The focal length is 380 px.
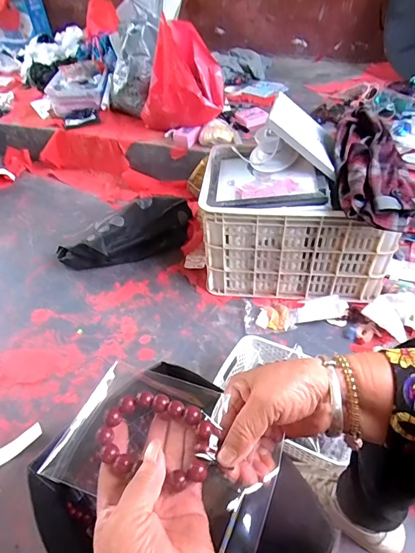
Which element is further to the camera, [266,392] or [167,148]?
[167,148]

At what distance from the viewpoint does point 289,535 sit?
666 mm

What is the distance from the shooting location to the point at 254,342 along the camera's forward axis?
0.871 m

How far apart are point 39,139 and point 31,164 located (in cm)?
14.0

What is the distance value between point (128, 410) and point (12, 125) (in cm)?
187.7

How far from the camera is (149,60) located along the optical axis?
161.1cm

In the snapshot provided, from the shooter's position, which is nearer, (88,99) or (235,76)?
(88,99)

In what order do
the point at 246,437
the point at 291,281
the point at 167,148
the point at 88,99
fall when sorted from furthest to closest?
the point at 88,99 → the point at 167,148 → the point at 291,281 → the point at 246,437

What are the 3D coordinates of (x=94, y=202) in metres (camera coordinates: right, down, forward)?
(-0.465, -0.307, 1.553)

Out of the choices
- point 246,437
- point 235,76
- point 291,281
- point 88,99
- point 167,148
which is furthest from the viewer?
point 235,76

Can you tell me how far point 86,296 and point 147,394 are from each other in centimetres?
90.0

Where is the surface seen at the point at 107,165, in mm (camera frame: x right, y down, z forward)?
(-438, -483, 1640)

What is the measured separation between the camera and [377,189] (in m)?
0.819

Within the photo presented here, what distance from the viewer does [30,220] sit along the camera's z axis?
1.480m

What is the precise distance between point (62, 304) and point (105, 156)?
765 millimetres

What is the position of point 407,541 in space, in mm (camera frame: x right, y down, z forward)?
(337, 448, 636)

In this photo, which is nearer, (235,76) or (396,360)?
(396,360)

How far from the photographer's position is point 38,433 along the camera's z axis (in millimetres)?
815

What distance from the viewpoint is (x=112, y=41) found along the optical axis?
75.91 inches

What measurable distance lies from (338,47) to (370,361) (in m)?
2.491

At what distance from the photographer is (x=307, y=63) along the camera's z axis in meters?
2.190

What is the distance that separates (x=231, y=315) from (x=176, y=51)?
3.226 feet

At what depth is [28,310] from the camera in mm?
1122
